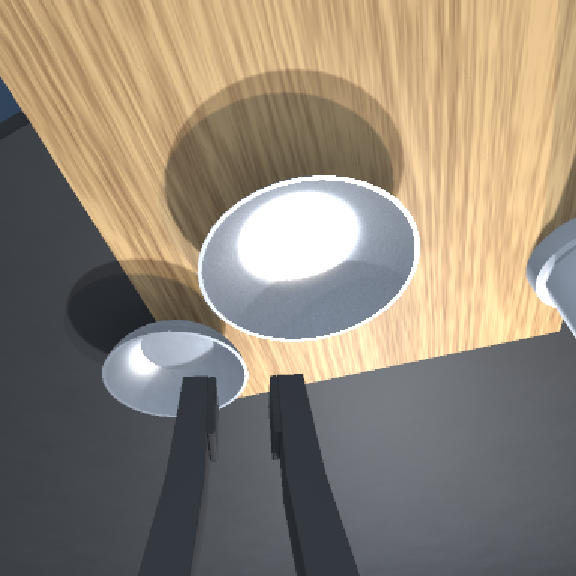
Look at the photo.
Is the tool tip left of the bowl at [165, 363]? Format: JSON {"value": false}
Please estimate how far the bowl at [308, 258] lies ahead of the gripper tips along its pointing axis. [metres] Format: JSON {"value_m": 0.223}
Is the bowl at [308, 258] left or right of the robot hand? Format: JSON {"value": "right"}
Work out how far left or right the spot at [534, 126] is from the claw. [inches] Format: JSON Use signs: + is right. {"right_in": 7.5}
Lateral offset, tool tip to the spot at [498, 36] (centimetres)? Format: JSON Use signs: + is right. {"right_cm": 14.7}
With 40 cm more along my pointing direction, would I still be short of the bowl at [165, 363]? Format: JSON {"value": false}
